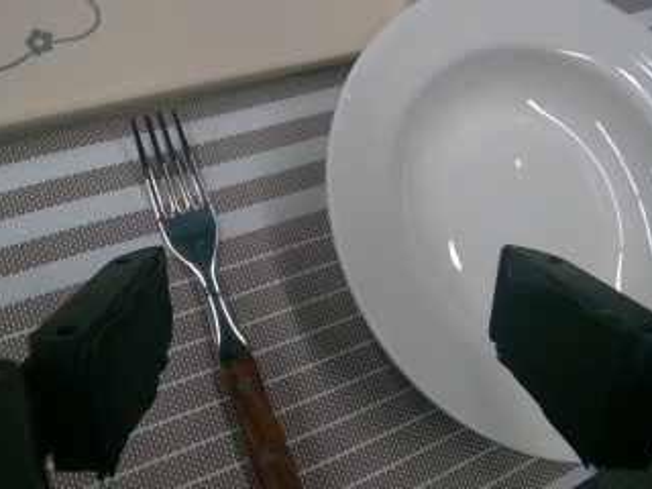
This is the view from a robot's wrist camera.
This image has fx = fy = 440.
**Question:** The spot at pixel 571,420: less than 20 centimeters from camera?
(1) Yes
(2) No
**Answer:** 1

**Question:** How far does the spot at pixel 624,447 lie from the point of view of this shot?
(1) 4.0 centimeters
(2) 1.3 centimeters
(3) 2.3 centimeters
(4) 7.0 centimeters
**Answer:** 4

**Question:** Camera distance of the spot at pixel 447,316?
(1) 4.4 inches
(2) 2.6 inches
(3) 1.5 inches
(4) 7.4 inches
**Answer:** 4

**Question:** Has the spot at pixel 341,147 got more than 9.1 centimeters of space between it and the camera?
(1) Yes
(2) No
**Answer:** 1

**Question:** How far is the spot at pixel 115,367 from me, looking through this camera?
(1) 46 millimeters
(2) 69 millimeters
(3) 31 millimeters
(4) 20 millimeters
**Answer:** 2

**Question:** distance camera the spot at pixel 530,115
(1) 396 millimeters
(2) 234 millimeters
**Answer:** 2

